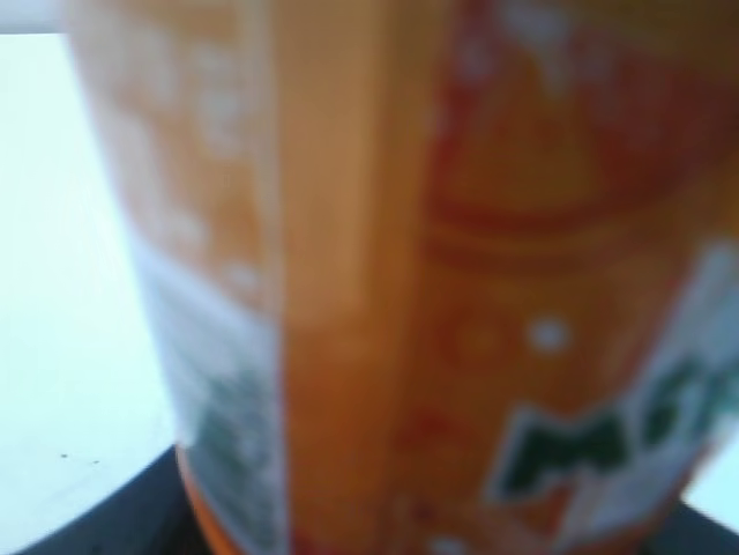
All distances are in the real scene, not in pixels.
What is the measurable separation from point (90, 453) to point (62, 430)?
1.6 cm

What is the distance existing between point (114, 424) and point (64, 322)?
0.211ft

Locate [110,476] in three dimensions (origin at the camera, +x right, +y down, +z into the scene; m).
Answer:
(-0.081, 0.068, 0.179)

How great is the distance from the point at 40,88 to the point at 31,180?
5.40 inches

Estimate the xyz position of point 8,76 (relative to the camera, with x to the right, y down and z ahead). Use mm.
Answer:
(-273, -138, 434)

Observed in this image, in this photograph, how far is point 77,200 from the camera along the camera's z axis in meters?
0.302

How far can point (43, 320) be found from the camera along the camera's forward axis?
0.236 m

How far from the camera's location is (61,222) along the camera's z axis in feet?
0.938

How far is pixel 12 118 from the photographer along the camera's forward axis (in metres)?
0.380

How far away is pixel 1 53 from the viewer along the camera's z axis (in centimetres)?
47.3

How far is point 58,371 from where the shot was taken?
0.705 feet

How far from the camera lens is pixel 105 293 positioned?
24.7 cm

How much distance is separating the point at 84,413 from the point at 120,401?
0.039ft

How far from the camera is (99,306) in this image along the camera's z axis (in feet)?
0.790

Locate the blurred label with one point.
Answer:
[462, 290]
